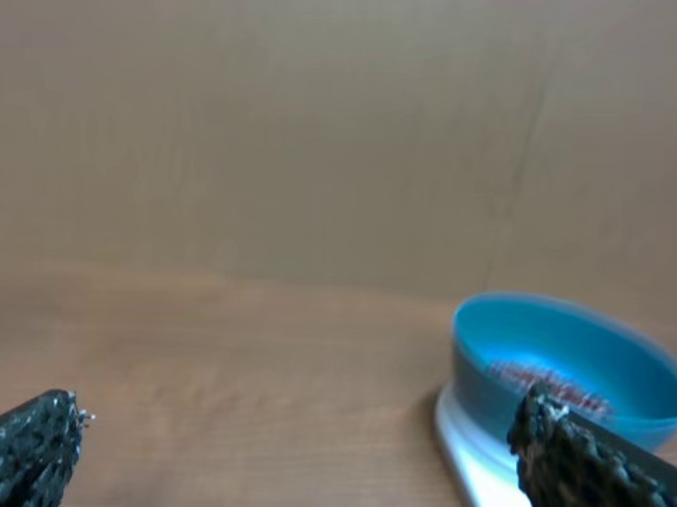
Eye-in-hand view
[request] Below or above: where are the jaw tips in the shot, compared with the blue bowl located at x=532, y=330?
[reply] below
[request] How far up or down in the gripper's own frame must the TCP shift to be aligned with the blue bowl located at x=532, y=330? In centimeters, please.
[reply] 18.1 centimetres down
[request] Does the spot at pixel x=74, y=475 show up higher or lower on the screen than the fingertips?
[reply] lower
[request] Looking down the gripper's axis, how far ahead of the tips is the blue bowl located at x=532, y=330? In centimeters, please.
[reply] 28.4 centimetres
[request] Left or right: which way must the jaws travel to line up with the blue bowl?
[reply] right
